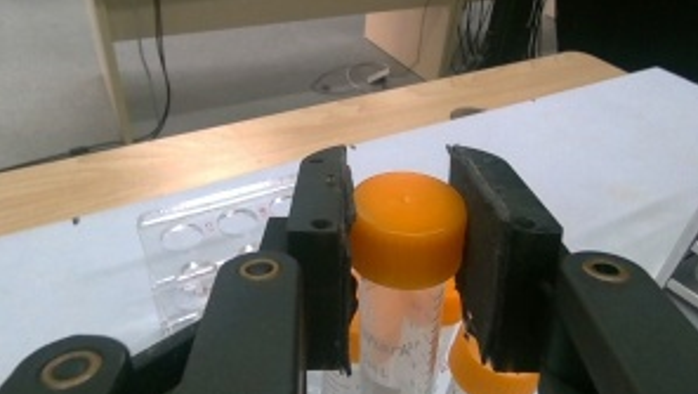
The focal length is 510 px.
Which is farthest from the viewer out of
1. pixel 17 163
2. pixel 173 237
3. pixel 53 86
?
pixel 53 86

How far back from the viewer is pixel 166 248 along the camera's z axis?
8.13 inches

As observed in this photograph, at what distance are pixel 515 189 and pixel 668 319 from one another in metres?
0.03

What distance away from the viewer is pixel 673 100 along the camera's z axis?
0.51m

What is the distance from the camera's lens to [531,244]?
0.224ft

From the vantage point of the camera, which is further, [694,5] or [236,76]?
[236,76]

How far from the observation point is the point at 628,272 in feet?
0.21

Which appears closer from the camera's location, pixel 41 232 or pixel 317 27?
pixel 41 232

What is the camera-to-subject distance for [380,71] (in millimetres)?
2078

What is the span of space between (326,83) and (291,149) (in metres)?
1.59

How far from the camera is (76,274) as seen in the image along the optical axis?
0.923 ft

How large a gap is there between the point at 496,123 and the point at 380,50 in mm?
1901

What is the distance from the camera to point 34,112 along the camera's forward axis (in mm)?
1729

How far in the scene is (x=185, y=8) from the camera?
1.41m

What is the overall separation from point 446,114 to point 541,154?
114 millimetres

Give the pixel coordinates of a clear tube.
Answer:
[409, 227]

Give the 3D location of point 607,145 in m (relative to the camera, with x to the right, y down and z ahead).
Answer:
(0.217, -0.044, 0.429)

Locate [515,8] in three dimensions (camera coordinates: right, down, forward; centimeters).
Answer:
(47.1, -53.5, 143.6)
